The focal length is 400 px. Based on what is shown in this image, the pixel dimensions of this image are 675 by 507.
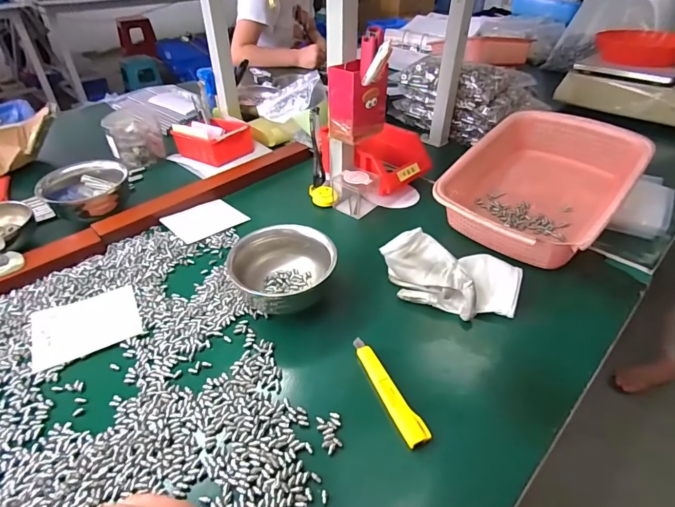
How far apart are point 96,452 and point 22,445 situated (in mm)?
70

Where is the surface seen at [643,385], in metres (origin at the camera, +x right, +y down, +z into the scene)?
(0.924, 0.398, 1.205)

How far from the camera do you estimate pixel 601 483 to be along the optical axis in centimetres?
113.8

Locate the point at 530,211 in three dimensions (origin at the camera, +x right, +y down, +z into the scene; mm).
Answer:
(301, -66, 625)

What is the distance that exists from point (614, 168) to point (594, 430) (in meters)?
0.921

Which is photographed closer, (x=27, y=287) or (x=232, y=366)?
(x=232, y=366)

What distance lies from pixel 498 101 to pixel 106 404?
2.656ft

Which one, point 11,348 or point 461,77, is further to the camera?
point 461,77

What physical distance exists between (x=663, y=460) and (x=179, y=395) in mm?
1822

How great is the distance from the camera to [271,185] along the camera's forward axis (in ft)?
2.367

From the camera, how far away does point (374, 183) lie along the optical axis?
0.642 meters

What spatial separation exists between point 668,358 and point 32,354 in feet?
4.993

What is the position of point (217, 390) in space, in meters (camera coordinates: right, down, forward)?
(-0.121, 0.138, 0.403)

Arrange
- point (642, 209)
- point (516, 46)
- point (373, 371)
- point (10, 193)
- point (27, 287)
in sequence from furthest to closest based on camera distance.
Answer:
1. point (516, 46)
2. point (10, 193)
3. point (642, 209)
4. point (27, 287)
5. point (373, 371)

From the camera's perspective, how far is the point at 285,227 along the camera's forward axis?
0.493m

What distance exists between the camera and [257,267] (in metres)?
0.492

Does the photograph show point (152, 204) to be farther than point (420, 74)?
No

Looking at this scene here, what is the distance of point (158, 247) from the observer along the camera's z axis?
1.878ft

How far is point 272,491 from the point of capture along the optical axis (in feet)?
1.083

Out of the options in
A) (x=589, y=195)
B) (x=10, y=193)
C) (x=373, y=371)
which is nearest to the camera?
(x=373, y=371)

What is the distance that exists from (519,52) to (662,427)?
4.725 feet

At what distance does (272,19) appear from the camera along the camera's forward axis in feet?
4.394

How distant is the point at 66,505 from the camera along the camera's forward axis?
0.322 m
